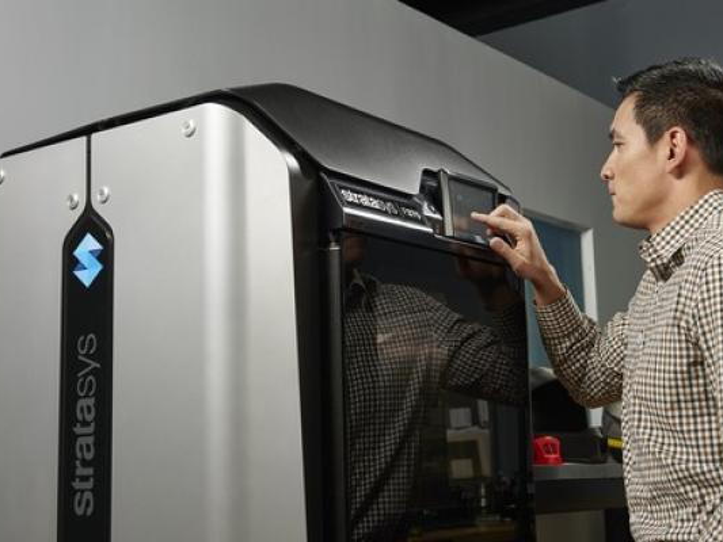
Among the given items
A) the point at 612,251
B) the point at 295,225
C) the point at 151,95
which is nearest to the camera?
the point at 295,225

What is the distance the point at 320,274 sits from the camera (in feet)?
4.48

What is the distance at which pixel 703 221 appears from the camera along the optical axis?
1487mm

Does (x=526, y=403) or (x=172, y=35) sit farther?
(x=172, y=35)

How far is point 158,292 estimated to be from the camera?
54.2 inches

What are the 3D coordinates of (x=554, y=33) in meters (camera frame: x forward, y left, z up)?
(4.75, -0.81, 1.01)

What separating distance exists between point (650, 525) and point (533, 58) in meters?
3.55

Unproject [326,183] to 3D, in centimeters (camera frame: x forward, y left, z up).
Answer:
(138, 4, 11)

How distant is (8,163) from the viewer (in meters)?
1.60

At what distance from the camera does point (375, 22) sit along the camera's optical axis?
9.83 feet

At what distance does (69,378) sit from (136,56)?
1004mm

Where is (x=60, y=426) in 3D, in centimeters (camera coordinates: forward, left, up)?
(146, 38, -20)

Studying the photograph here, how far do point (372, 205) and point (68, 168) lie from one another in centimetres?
41

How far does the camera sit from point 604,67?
15.6 ft

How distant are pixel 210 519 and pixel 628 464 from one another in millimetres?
551

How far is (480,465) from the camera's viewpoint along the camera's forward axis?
1.59 meters

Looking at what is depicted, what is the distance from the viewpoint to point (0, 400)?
5.07 ft

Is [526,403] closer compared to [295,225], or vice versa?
[295,225]

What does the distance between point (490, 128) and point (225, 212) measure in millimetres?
2166

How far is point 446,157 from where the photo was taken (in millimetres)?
1725

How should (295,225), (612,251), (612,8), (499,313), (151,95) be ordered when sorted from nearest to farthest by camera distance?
(295,225)
(499,313)
(151,95)
(612,251)
(612,8)

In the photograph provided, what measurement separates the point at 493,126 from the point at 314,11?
0.84 m

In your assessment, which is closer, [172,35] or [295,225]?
[295,225]
